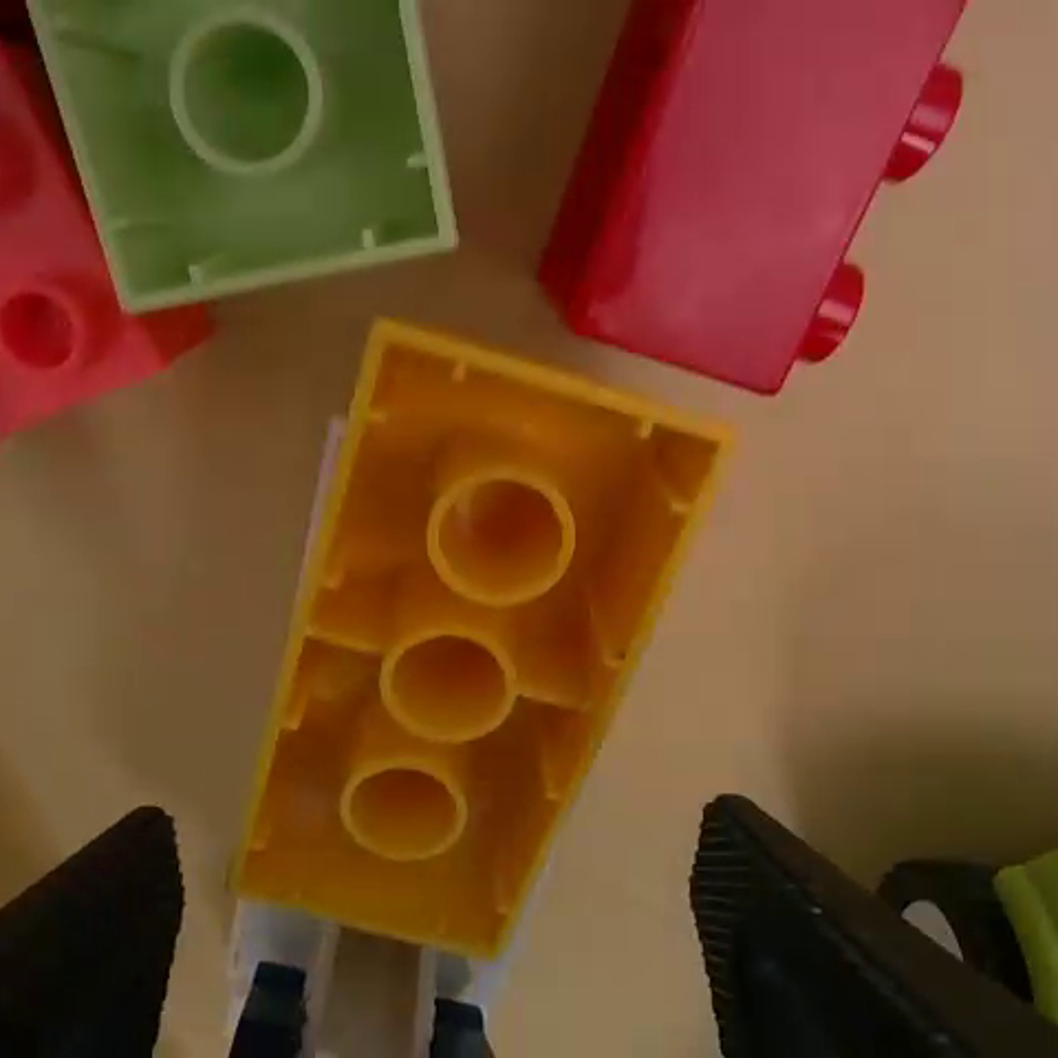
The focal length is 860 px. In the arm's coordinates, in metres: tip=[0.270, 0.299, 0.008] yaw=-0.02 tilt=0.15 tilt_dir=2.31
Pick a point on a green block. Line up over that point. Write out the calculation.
Green block: pixel (133, 197)
Where the gripper would land: (440, 849)
Offset right in the image ≈ -0.028 m
Offset up in the image ≈ 0.067 m
Image right, in the arm's axes = (cos(yaw), sin(yaw)) = (cos(-0.02), sin(-0.02)) = (1.000, -0.020)
Image up, in the arm's axes = (-sin(yaw), cos(yaw)) = (0.020, 1.000)
Move = offset right * image right + offset up * image up = -0.028 * (1.000, -0.020) + 0.067 * (0.020, 1.000) = (-0.027, 0.068) m
Target = tip + move = (0.270, 0.299) + (-0.027, 0.068) = (0.243, 0.367) m
Length of the move = sqrt((-0.027)^2 + 0.068^2) = 0.073 m
Lined up before the move (within 0.02 m)? 0.073 >= 0.02, so no
